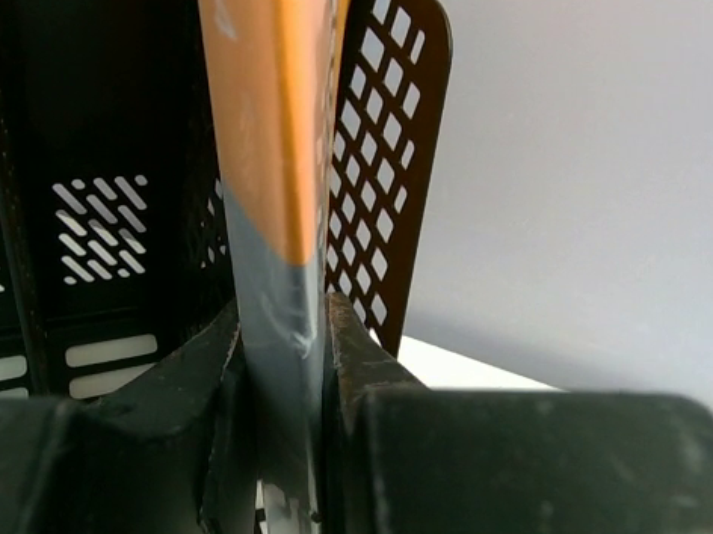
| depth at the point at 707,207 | 13.8 inches |
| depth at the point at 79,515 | 1.6 inches |
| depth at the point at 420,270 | 17.0 inches |
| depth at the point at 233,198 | 3.1 inches |
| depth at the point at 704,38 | 11.3 inches |
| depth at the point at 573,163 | 13.7 inches |
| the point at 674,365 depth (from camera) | 17.4 inches |
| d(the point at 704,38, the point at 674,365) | 9.6 inches |
